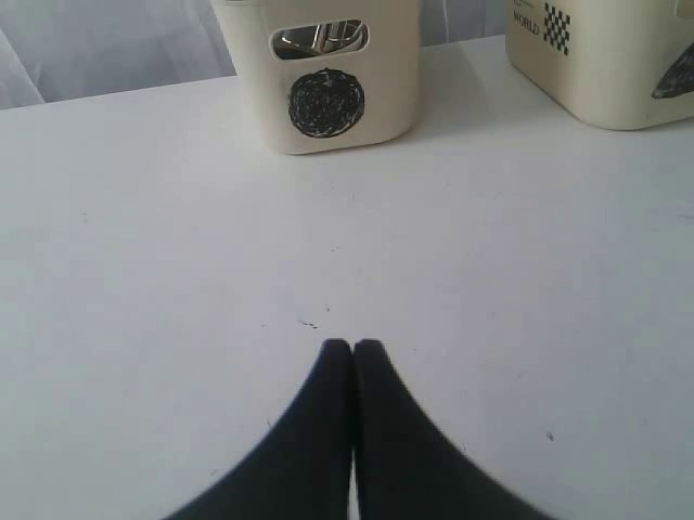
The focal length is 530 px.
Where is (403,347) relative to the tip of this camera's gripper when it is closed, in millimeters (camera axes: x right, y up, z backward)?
(32, -32, -188)

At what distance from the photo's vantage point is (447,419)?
0.877ft

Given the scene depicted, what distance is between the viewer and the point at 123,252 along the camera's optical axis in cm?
42.4

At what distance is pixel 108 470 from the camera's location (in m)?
0.27

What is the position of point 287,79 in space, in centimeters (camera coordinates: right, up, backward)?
(-4.8, 13.0, -44.5)

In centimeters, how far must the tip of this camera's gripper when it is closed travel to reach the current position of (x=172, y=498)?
18.2

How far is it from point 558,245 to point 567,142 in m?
0.14

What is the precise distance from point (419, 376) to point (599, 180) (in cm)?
23.3

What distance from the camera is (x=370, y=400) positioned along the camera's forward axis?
0.292 ft

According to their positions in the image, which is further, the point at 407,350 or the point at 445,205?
the point at 445,205

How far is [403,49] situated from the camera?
44.5 centimetres

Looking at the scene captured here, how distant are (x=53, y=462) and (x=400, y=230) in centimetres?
25.7

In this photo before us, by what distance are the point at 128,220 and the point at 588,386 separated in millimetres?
374

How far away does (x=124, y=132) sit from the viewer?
62.1cm

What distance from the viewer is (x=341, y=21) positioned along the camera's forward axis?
1.361 ft

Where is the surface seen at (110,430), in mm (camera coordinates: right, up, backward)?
(-126, -105, -289)

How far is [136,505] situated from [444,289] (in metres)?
0.21

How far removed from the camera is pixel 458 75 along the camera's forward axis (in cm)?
62.5

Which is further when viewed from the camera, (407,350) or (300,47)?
(300,47)

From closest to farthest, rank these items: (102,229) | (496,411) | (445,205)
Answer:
(496,411), (445,205), (102,229)

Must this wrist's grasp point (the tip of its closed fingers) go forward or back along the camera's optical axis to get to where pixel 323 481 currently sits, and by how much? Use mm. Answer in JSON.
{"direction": "back", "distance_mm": 53}

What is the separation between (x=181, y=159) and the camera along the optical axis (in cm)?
54.4

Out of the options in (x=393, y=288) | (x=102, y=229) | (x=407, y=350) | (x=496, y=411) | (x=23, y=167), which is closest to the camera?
(x=496, y=411)

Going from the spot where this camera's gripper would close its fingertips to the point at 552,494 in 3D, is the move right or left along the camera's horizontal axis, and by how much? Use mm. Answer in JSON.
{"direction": "right", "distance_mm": 87}

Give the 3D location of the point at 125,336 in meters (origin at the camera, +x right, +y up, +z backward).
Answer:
(-0.142, -0.065, -0.346)

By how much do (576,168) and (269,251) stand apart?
0.833 ft

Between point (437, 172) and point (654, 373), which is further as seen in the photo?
point (437, 172)
